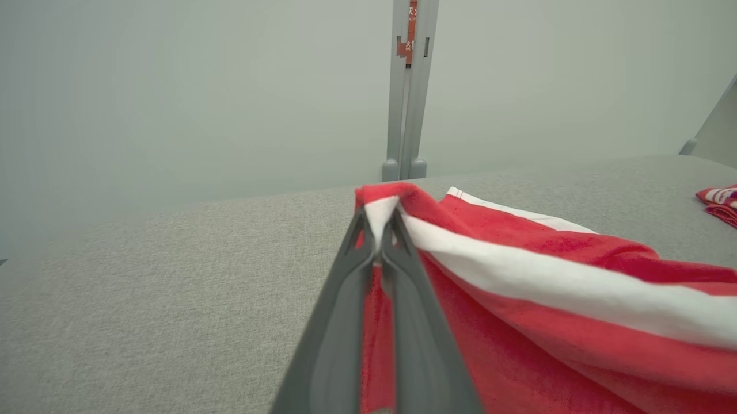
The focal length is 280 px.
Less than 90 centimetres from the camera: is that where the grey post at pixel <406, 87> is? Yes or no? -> Yes.
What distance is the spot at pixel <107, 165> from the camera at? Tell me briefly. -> Close to 55.3 centimetres.
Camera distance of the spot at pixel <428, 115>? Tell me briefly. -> Looks like 62.4 centimetres.
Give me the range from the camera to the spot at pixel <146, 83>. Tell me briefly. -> 48.6 centimetres, roughly.
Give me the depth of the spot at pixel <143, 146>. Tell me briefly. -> About 54.7 centimetres from the camera.
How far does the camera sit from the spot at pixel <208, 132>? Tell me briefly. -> Maybe 55.8 centimetres.
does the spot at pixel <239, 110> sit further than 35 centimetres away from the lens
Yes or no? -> Yes.
